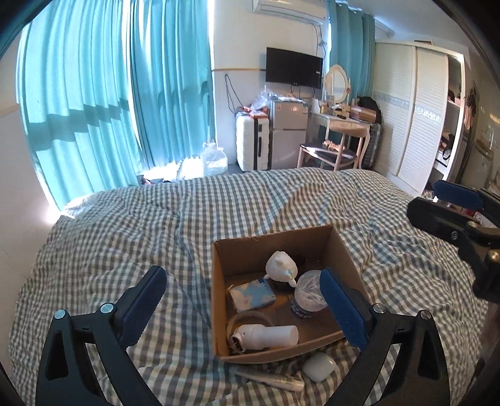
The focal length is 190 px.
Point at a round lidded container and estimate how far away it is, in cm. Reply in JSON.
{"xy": [308, 294], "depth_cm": 25.3}
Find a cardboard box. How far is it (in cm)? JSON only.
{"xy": [341, 247], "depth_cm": 29.3}
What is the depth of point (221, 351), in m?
0.197
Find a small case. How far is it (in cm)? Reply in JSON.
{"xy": [319, 366], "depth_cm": 22.0}
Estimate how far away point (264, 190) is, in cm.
58.1
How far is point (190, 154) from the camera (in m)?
2.226
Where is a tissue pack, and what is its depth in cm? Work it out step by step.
Position in the image: (252, 294)
Endpoints: (232, 302), (272, 289)
Size in pixels = sqrt((272 - 232)**2 + (302 - 289)**2) = 42 px
Real size ~ 7.3 cm
Depth = focal length * real size / size in pixels = 190 * 7.3 / 42 = 33.0 cm
